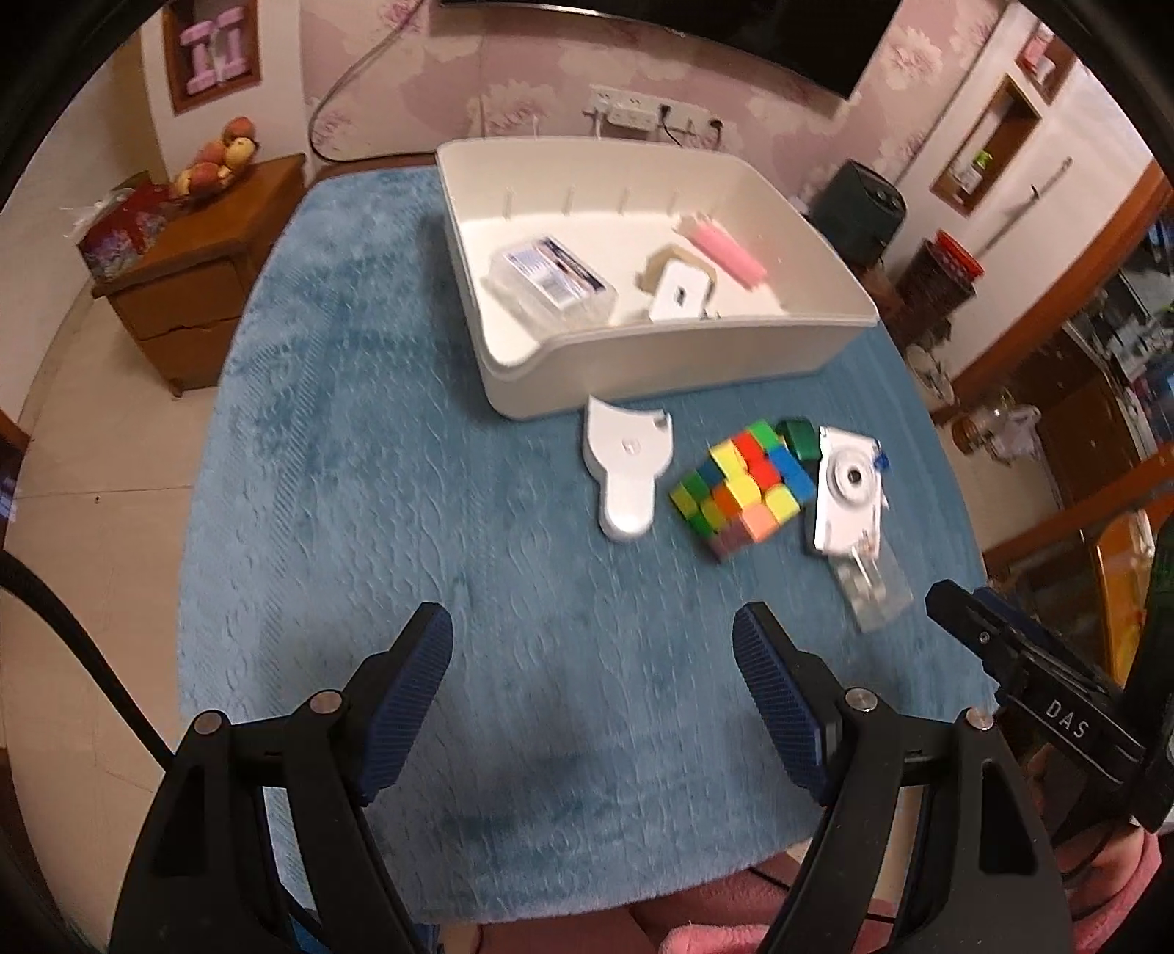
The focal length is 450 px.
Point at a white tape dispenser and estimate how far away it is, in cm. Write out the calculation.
Pixel: (624, 470)
Opposite edges: (587, 468), (664, 471)
Span in pixels = √((664 − 587)² + (471 − 468)²) = 77 px
True span ≈ 4.5 cm
Distance = focal length × true span / span in pixels = 450 × 4.5 / 77 = 26.3 cm
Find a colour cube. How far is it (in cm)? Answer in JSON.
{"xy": [742, 489], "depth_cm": 22.6}
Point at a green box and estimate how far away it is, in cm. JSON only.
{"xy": [800, 437], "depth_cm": 27.7}
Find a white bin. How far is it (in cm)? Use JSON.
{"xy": [661, 368], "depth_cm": 26.8}
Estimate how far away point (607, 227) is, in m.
0.39
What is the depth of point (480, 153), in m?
0.29
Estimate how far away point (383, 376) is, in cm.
27.5
